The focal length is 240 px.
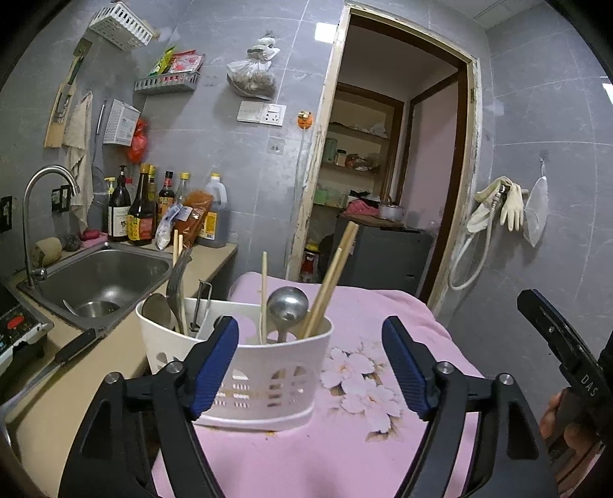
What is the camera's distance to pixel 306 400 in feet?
0.711

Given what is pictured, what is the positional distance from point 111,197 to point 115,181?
4.63 inches

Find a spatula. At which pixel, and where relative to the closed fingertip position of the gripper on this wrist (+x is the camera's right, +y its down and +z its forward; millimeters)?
[176, 284], offset (-127, -10, 73)

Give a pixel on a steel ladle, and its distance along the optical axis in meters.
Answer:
(287,307), 0.238 meters

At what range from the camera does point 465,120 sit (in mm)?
829

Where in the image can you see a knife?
(52, 367)

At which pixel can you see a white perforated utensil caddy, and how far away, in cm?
(264, 387), 18.6 cm

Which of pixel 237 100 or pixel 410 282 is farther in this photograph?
pixel 410 282

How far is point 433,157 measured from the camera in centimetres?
140.8

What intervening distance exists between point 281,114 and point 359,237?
797 millimetres

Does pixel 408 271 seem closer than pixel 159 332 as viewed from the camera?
No

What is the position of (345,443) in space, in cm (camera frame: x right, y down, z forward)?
(4.2, 20.7, 20.0)

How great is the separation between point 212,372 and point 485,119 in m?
1.359

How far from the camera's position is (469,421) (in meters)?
0.218

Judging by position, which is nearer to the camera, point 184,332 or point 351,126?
point 184,332

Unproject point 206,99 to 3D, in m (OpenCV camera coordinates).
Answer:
(-0.392, -0.612, 0.694)

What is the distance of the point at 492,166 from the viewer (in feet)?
2.680

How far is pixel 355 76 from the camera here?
1.712 m

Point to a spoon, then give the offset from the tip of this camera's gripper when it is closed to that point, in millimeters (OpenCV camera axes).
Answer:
[157,310], offset (-143, 15, 57)

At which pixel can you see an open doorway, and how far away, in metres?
[387, 184], 2.023 metres

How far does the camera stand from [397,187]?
1.948 meters

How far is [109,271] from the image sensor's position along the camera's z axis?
549 millimetres

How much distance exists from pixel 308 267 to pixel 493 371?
152.0 cm
